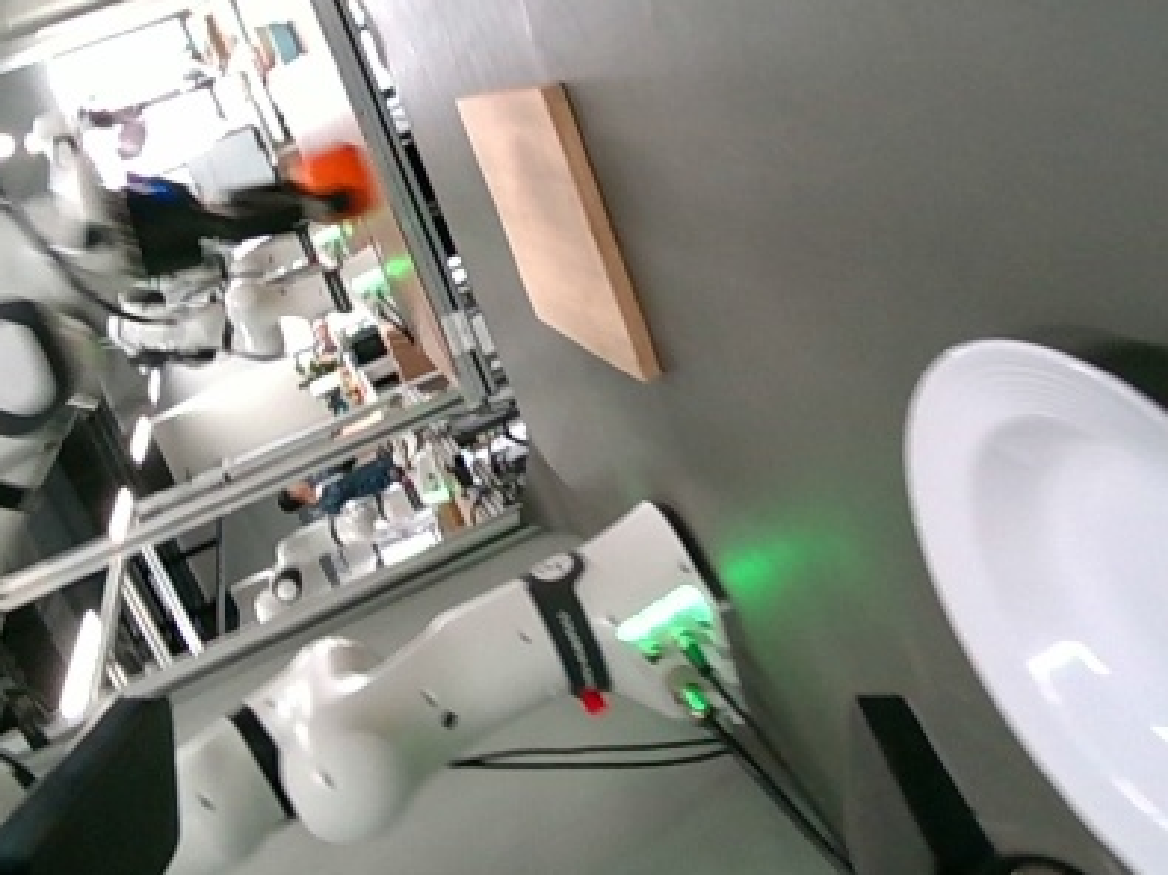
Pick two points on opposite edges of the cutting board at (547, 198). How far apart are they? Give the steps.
Real size ≈ 23.7 cm
Edge pixels: (508, 89), (605, 360)
Size in pixels = sqrt((605 - 508)^2 + (360 - 89)^2) = 288 px
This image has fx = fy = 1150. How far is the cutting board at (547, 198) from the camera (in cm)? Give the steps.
Depth = focal length * real size / size in pixels = 1150 * 23.7 / 288 = 94.6 cm
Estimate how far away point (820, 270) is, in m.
0.550
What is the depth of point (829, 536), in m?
0.688
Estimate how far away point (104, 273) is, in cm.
65.7
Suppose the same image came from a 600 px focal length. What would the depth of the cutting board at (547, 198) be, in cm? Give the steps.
Depth = focal length * real size / size in pixels = 600 * 23.7 / 288 = 49.4 cm
